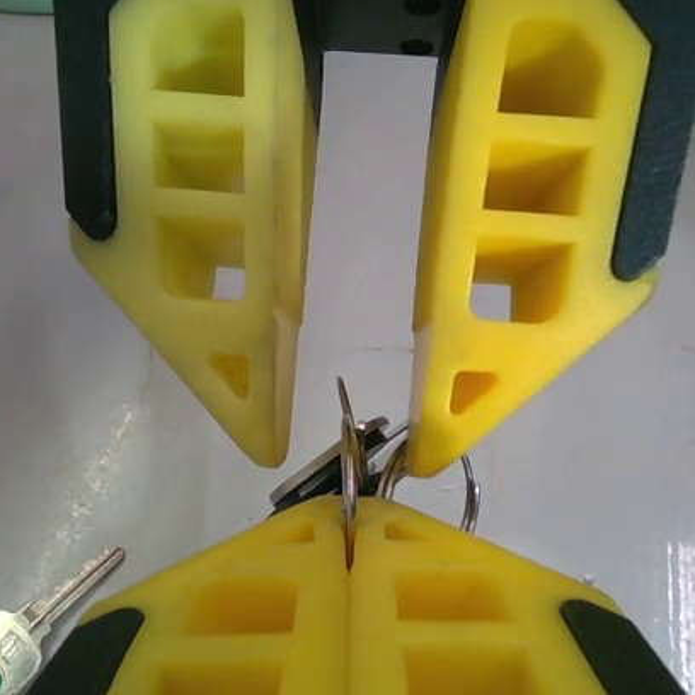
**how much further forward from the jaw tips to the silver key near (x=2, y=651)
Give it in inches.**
2.2 inches

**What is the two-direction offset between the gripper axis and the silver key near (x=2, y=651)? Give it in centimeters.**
9.9 centimeters left and 10.5 centimeters down

